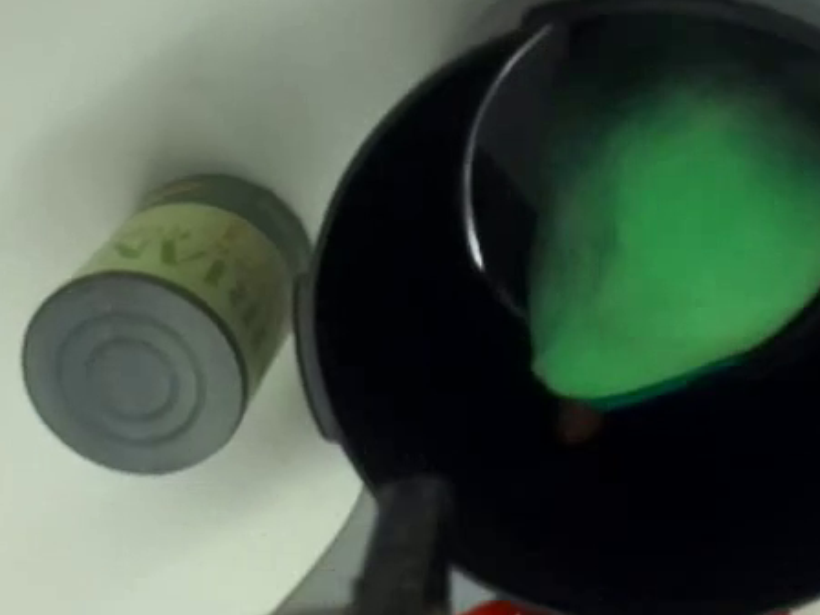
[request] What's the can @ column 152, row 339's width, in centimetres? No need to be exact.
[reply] 4
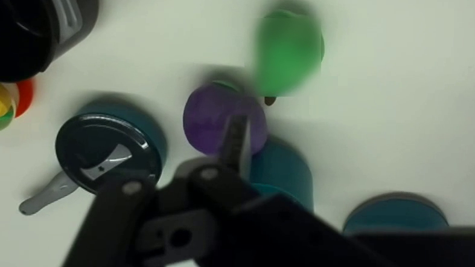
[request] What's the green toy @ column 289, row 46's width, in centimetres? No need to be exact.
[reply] 6
